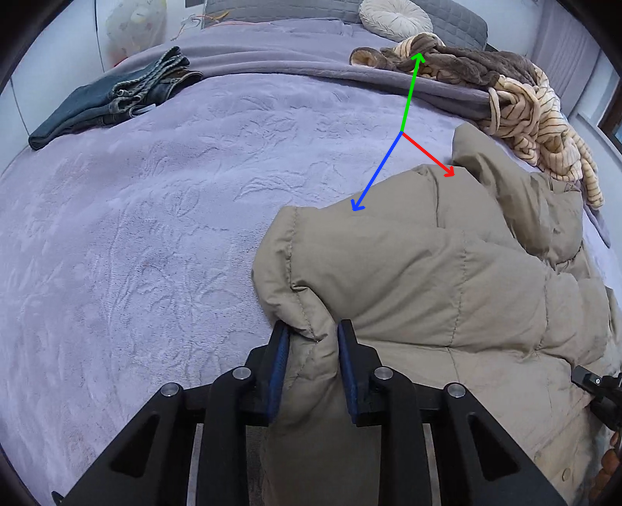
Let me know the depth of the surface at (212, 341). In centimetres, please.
11.2 centimetres
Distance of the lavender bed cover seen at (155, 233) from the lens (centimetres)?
13.1 centimetres
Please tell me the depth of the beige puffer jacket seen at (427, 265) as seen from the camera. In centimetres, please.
11.3 centimetres
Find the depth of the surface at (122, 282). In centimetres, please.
11.1 centimetres
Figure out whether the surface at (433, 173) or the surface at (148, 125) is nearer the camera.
the surface at (433, 173)
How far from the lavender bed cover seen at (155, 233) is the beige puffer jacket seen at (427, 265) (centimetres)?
16.4 centimetres
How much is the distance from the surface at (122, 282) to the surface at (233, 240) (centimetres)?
7.7 centimetres
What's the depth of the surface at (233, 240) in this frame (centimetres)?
14.2 centimetres
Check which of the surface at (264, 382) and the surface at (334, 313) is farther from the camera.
the surface at (334, 313)
